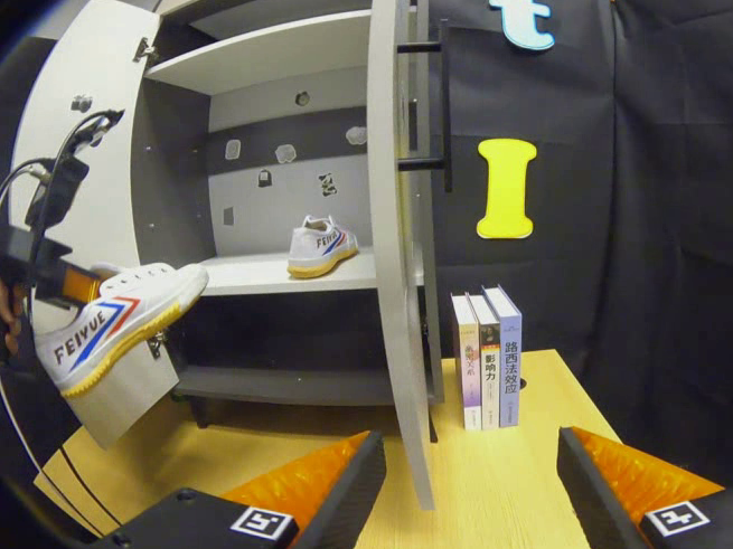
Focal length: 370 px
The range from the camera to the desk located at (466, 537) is 33.5cm.
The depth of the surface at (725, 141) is 42.8cm.
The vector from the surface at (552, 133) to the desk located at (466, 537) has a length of 108.2cm.
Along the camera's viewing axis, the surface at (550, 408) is 58.4cm out.
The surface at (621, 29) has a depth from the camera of 65.6cm.
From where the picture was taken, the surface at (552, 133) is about 84.7cm away.
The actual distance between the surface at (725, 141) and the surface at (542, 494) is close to 90.1cm.
